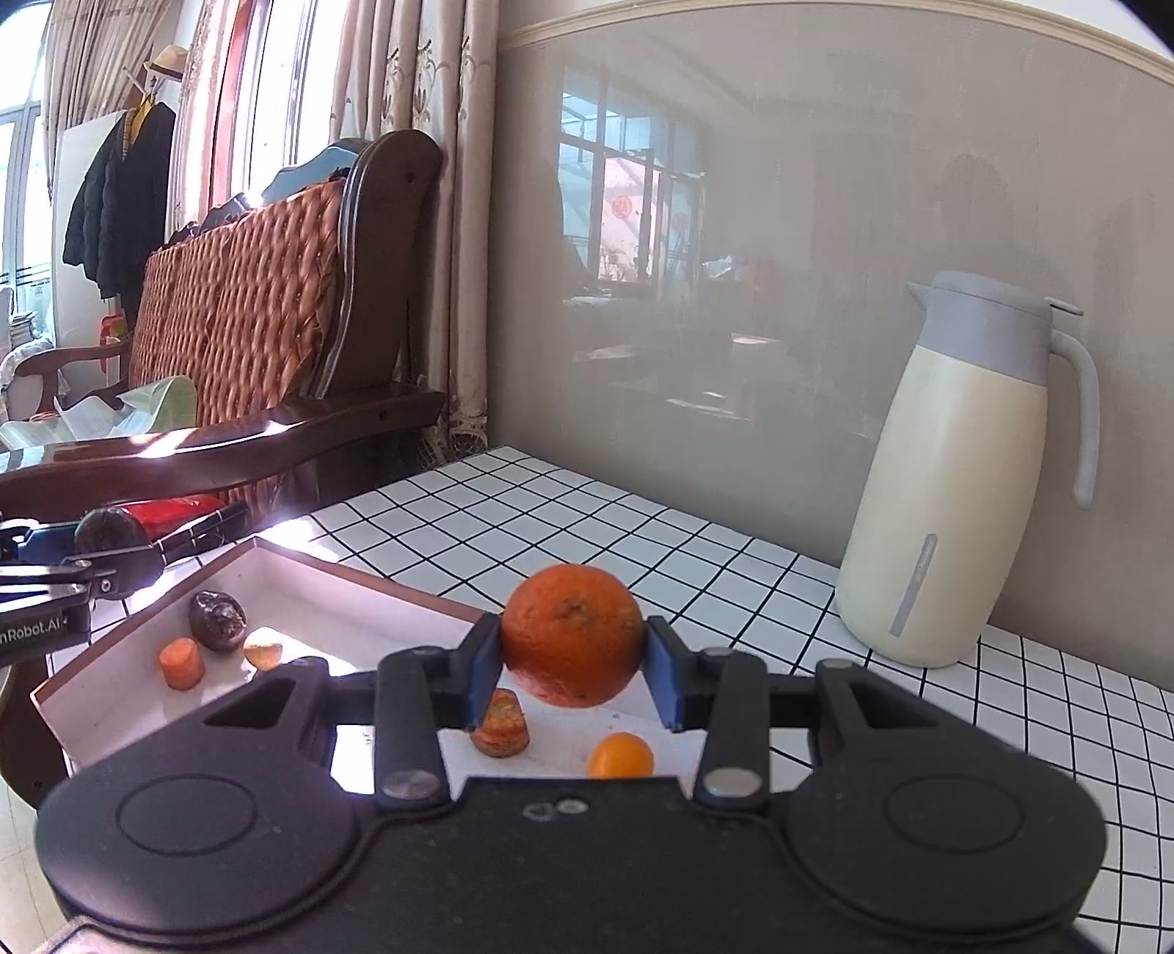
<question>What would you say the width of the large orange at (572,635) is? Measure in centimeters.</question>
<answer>3 cm</answer>
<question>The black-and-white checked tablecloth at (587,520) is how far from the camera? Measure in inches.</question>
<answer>20 in</answer>
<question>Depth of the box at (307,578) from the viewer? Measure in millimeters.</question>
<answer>340 mm</answer>
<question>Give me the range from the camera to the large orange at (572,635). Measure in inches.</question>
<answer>5 in</answer>
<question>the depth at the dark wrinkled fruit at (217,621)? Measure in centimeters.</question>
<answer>28 cm</answer>
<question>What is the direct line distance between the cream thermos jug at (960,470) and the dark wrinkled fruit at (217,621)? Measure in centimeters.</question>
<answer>47 cm</answer>
